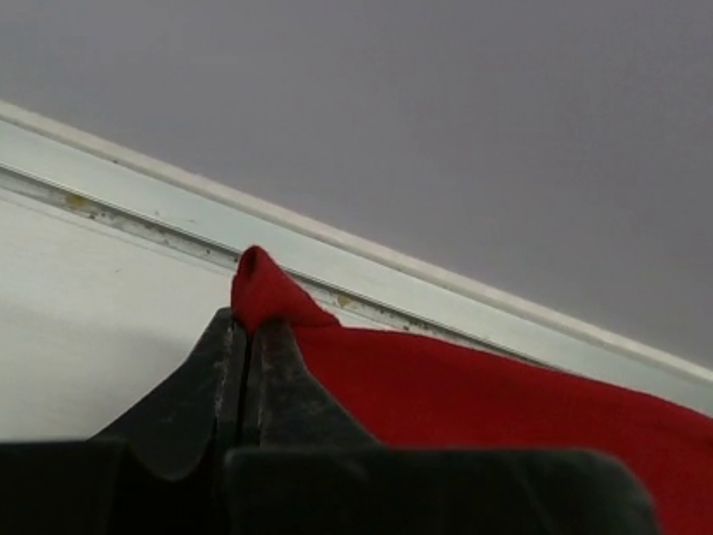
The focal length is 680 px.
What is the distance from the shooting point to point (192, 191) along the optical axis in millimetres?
299

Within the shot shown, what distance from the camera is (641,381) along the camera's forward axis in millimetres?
388

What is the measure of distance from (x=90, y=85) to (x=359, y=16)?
0.117 metres

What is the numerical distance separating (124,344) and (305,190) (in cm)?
10.4

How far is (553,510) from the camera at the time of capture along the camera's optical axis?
0.110 feet

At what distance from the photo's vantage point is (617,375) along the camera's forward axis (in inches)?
14.97

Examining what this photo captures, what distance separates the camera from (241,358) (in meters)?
0.112

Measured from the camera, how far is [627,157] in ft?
0.803

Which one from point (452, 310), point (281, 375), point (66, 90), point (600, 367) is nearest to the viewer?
point (281, 375)

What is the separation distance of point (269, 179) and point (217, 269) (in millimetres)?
46

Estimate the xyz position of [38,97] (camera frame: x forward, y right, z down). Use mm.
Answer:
(265, -131, -71)

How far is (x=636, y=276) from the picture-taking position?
0.322 meters

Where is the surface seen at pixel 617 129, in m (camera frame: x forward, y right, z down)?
(0.232, 0.086, -0.046)

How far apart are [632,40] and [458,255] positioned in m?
0.150

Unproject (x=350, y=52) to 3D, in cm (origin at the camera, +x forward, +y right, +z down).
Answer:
(21.8, -0.2, -7.0)

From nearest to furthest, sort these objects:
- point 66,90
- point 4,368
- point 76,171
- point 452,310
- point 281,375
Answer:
1. point 281,375
2. point 4,368
3. point 66,90
4. point 76,171
5. point 452,310

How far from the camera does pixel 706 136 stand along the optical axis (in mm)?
228

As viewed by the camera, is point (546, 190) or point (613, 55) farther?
point (546, 190)

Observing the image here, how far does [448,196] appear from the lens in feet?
0.941

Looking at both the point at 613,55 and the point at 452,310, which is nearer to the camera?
the point at 613,55

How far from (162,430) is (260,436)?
12 millimetres

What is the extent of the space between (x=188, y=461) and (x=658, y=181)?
0.229 m

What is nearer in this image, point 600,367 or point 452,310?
point 452,310
